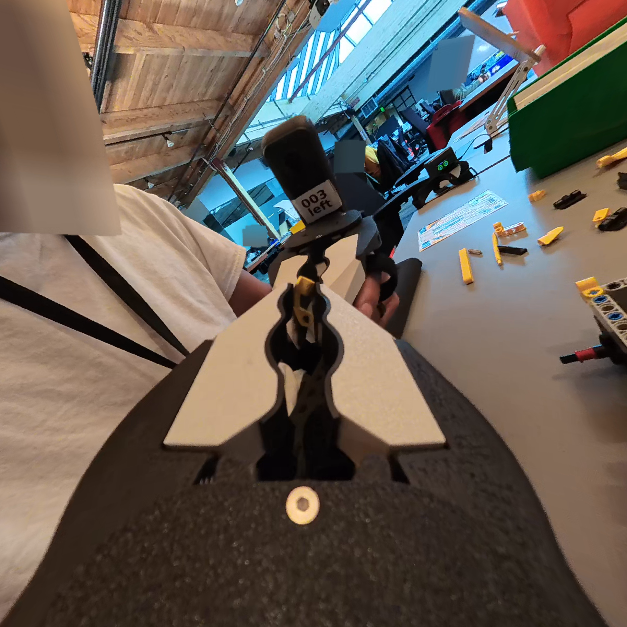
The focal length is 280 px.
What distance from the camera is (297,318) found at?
0.485 ft

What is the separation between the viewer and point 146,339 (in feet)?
0.90

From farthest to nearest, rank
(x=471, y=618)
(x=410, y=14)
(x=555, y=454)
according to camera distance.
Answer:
(x=410, y=14) → (x=555, y=454) → (x=471, y=618)

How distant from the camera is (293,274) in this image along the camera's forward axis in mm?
198

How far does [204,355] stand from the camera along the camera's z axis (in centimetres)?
8.8

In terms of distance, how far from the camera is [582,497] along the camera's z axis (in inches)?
5.00

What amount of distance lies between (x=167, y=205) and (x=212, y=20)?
4.88 metres

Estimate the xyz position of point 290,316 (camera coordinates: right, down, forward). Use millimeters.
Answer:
(-11, 2, 129)

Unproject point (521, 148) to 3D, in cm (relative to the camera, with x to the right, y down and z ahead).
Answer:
(28.6, -22.9, 39.1)

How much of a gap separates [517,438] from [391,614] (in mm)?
166

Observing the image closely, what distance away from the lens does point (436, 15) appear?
4825 mm

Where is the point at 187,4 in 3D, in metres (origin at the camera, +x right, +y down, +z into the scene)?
(-1.432, -3.496, 3.112)

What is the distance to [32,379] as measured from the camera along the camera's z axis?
20.3 cm

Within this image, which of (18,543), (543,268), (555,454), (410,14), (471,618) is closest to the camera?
(471,618)

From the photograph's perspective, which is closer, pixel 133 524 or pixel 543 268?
pixel 133 524

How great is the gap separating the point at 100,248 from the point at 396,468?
330mm

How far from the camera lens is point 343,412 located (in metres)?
0.07

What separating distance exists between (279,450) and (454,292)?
255 mm

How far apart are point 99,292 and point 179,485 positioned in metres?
0.28

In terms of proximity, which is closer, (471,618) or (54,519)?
(471,618)

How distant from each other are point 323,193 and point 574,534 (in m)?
0.26

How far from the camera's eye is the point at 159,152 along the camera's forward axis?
4.86 meters

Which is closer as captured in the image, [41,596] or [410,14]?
[41,596]
